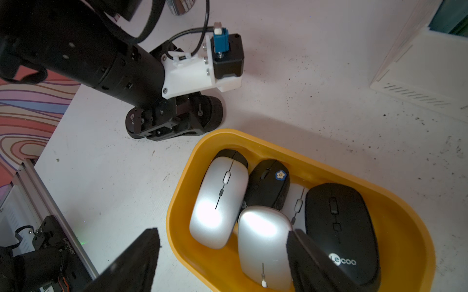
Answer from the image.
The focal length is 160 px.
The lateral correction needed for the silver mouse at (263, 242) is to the right.
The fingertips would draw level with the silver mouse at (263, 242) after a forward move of 4.9 cm.
